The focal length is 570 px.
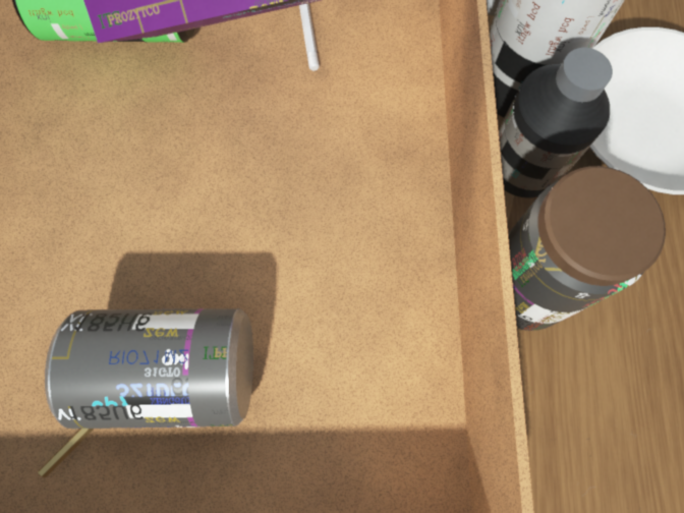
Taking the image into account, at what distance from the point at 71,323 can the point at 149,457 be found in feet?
0.35

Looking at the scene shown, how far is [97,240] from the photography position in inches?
17.15

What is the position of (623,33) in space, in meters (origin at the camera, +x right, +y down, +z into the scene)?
(0.231, -0.184, 0.458)

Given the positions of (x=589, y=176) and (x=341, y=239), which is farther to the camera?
(x=341, y=239)

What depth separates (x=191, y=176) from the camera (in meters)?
0.45

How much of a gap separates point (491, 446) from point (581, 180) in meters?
0.16

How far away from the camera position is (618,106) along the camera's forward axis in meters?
0.47

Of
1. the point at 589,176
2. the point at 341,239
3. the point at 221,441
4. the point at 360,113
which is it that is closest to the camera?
the point at 589,176

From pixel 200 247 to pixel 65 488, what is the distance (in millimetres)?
183

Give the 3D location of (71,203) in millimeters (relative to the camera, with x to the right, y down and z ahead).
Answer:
(-206, -41, 444)

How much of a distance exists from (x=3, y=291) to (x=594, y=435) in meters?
0.44

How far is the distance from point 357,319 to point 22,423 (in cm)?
23.9

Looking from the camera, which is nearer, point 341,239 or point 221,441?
point 221,441

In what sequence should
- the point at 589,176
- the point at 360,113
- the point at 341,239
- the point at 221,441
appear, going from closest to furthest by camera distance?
1. the point at 589,176
2. the point at 221,441
3. the point at 341,239
4. the point at 360,113

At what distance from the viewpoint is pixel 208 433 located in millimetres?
394

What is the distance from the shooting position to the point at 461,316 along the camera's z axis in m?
0.41

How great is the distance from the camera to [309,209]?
44.3cm

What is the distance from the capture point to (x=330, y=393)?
0.40 metres

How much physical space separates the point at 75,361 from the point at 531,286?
26.9 centimetres

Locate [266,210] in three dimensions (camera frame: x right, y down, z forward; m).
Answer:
(-0.058, -0.036, 0.443)

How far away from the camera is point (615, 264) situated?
28.5 cm

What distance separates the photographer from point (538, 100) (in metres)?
0.36
